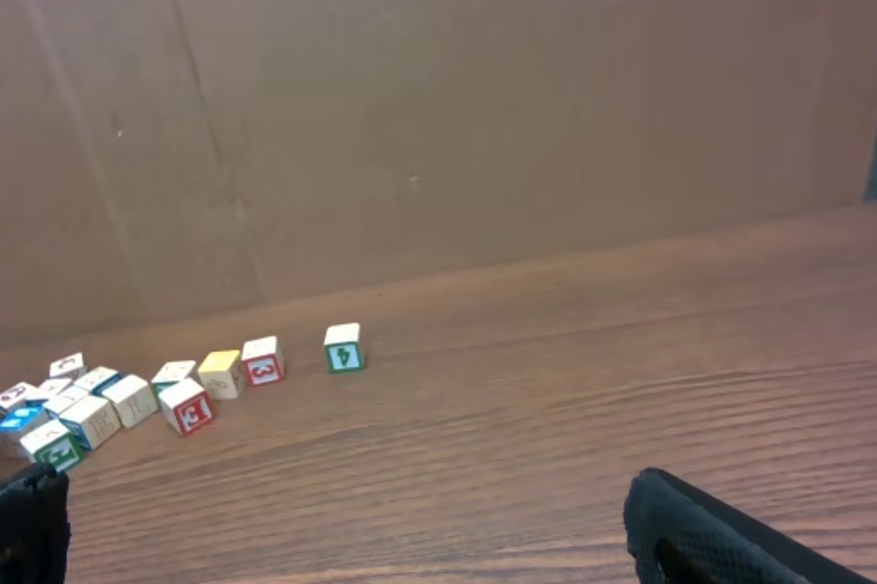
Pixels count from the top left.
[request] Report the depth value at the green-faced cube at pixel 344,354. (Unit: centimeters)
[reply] 47.7 cm
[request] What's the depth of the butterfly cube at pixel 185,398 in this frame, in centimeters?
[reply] 43.8 cm
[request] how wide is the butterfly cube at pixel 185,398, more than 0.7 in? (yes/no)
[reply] Yes
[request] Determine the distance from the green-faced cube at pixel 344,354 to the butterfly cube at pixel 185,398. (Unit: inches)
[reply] 5.3 in
